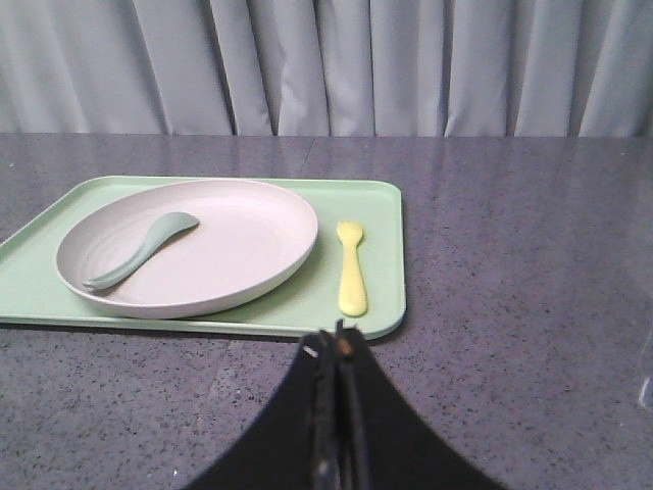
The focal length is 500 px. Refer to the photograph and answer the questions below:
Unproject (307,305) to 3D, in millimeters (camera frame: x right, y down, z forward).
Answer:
(-12, 57, 398)

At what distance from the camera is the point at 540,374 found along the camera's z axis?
331 millimetres

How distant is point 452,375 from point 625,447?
101 millimetres

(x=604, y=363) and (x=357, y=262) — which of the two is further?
(x=357, y=262)

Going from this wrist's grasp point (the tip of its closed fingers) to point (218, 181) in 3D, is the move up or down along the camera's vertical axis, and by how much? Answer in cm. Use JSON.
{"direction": "up", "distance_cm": 8.9}

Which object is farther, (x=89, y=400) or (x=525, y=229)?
(x=525, y=229)

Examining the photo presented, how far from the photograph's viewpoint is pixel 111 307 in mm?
364

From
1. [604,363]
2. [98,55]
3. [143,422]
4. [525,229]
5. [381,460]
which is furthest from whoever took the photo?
[98,55]

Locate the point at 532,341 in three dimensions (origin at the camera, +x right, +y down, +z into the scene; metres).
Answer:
(0.148, 0.076, 0.358)

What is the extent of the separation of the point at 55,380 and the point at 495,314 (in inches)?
12.51

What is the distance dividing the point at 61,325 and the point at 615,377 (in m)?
0.40

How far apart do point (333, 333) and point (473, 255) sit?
167mm

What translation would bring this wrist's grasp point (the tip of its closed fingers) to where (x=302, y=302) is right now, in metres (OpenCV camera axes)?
(-0.020, 0.024, 0.285)

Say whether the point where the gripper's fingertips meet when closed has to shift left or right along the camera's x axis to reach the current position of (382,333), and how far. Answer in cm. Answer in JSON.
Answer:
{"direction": "right", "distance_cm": 3.8}

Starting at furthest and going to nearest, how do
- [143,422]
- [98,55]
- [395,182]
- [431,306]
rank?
1. [98,55]
2. [395,182]
3. [431,306]
4. [143,422]

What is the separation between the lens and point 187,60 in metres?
0.74

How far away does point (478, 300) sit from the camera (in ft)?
1.31

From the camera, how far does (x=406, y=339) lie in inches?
14.35

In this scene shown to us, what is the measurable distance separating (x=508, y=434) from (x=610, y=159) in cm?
48.6

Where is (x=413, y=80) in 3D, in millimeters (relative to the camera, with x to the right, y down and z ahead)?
(133, -225, 743)

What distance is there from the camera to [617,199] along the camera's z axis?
54.6 cm

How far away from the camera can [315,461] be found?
67mm

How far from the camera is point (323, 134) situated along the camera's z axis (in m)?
0.79

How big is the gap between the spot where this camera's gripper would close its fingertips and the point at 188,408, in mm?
231

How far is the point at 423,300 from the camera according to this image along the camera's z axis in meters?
0.40

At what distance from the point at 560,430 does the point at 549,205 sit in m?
0.30
